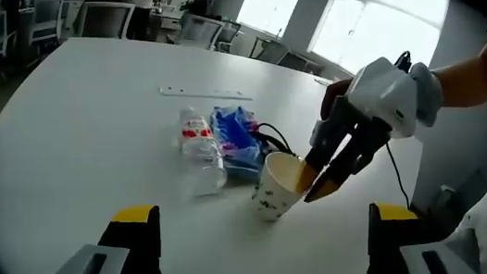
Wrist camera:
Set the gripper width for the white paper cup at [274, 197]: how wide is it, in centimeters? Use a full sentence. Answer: A grasp on the white paper cup at [274, 197] requires a jaw opening of about 5 centimetres.
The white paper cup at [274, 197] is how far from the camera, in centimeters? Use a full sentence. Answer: The estimated depth of the white paper cup at [274, 197] from the camera is 23 centimetres.
